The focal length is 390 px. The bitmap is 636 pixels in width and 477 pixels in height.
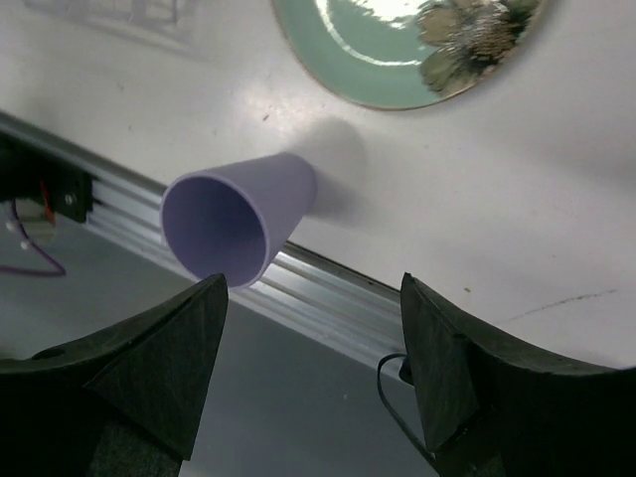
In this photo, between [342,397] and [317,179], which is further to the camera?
[342,397]

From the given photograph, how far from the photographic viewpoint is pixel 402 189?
342 mm

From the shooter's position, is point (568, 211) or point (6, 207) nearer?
point (568, 211)

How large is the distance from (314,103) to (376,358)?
26.7cm

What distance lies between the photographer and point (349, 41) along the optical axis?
0.30 meters

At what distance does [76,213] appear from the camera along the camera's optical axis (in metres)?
0.47

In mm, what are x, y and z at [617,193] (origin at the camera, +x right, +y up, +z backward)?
(219, 32, -290)

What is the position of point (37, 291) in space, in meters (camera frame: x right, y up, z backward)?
(-0.434, -0.083, -0.581)

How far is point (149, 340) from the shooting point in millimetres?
87

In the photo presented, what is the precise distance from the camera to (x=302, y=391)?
1.561 feet

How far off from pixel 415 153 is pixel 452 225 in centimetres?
7.0

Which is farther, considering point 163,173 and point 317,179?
point 163,173

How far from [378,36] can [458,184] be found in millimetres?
133

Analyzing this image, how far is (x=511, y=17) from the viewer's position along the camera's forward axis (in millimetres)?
258

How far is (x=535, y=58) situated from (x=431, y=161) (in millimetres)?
102

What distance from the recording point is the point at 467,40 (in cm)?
27.4

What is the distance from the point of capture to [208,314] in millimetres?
126

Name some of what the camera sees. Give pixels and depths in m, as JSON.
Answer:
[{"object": "plate", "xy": [397, 51], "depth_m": 0.293}]
